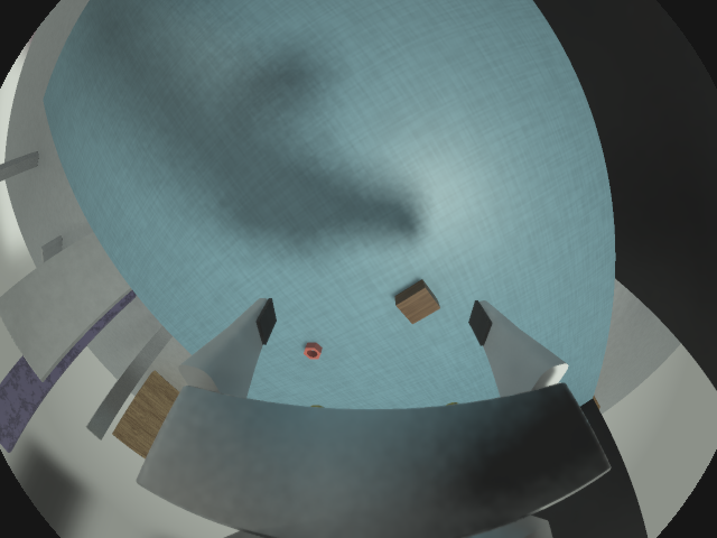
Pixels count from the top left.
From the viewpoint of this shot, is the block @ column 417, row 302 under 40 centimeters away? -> Yes.
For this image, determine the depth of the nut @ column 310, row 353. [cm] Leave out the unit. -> 24.1
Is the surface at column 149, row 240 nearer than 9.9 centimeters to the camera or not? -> No.
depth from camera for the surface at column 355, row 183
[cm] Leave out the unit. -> 16.5
